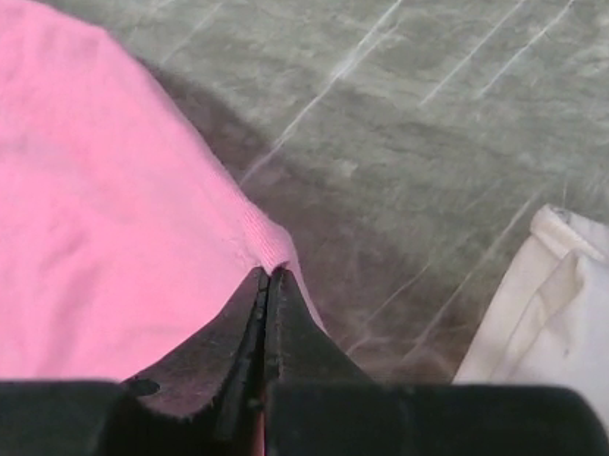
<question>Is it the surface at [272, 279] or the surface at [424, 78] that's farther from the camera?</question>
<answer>the surface at [424, 78]</answer>
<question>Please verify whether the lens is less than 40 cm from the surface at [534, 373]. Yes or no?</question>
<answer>yes</answer>
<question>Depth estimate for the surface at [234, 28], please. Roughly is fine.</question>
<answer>approximately 30 cm</answer>
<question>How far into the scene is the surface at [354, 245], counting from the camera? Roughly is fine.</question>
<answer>approximately 28 cm</answer>
